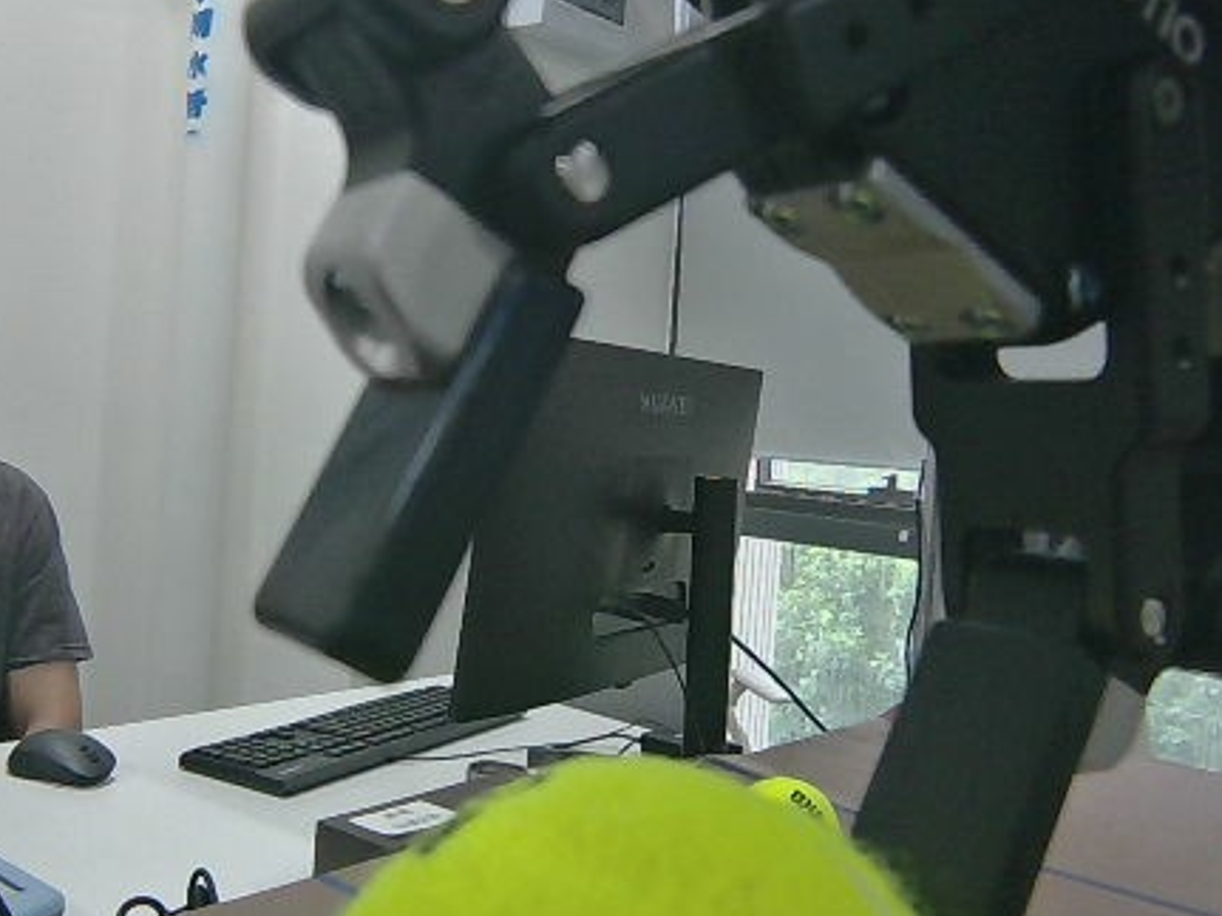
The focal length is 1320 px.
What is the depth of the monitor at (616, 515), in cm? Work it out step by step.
Real span ≈ 31.4 cm
Edge pixels: (593, 689), (640, 349)
Apparent span = √((640 − 593)² + (689 − 349)²) = 343 px
Depth = focal length × real span / apparent span = 1320 × 31.4 / 343 = 120.8 cm
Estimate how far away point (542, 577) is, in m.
1.11
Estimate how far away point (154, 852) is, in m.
1.08
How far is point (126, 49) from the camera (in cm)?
254.4
